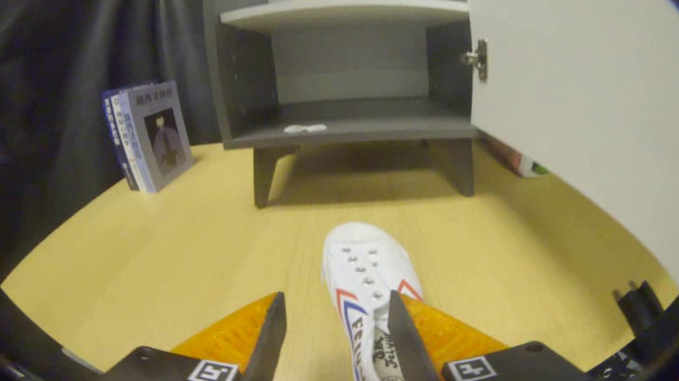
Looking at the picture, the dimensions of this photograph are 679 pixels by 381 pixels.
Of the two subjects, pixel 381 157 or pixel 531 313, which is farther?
pixel 381 157

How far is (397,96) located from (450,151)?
0.758 ft

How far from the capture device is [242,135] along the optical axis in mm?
355

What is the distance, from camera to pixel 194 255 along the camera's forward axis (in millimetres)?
326

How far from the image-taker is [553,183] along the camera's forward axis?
429mm

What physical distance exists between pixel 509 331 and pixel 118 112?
0.71 meters

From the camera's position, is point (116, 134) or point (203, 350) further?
point (116, 134)

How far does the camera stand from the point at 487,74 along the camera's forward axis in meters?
0.28

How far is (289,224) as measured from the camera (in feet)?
1.27

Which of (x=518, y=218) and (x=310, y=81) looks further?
(x=310, y=81)

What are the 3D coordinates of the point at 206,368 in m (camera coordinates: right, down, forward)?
(-0.043, 0.066, 0.063)

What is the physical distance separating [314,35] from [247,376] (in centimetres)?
63.4

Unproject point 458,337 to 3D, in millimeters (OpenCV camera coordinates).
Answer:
(49, 70, 92)

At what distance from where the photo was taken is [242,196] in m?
0.47

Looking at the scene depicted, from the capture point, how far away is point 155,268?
0.975 ft

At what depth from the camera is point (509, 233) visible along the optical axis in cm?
32.5

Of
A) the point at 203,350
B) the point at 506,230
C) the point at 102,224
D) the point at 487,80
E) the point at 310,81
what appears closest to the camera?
the point at 203,350

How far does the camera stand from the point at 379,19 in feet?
1.22

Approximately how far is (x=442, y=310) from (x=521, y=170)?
0.38 meters

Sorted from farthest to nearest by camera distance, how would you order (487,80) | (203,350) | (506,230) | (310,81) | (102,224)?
1. (310,81)
2. (102,224)
3. (506,230)
4. (487,80)
5. (203,350)

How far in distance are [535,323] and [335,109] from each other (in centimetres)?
47.1

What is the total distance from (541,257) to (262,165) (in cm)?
41.4

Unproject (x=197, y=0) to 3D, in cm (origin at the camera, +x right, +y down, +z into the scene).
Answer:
(-50.3, -76.9, 65.1)
